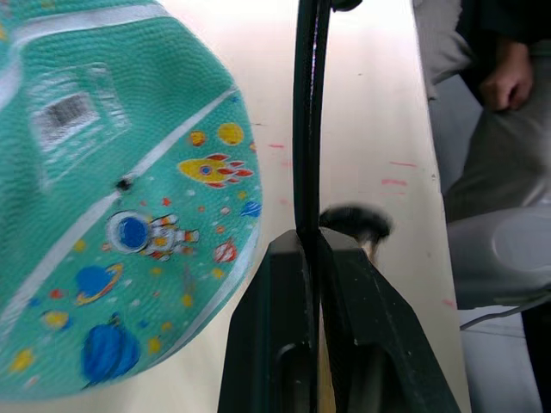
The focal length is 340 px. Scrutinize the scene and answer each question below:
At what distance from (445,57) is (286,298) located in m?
0.923

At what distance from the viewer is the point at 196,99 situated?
6.57 inches

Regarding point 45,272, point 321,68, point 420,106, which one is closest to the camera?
point 321,68

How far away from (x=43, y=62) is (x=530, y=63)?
0.949 metres

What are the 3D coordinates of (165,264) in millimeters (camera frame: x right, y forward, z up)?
(-47, 143, -27)

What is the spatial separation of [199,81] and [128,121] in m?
0.038

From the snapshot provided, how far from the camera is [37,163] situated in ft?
0.386

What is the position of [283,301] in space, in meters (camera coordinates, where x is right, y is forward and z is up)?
(0.001, 0.064, -0.019)

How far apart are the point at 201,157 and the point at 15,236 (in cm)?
8.7

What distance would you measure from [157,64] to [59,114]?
4.5 cm

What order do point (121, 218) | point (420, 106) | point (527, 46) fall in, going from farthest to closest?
point (527, 46), point (420, 106), point (121, 218)

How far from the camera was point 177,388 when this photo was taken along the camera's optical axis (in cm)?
18.1

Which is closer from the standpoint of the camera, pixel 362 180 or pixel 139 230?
pixel 139 230

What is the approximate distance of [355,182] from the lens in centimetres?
25.5

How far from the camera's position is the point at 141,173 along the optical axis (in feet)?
0.507

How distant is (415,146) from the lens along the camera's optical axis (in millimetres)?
277

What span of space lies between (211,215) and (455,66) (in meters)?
0.865

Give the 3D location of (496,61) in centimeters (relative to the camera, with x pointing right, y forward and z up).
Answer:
(51.6, 78.8, 32.7)

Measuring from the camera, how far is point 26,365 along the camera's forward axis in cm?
9.9

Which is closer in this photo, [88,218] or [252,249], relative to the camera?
[88,218]

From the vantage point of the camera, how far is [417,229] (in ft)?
0.785

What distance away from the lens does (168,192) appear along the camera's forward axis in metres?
0.161

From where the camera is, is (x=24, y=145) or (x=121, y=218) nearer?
(x=24, y=145)
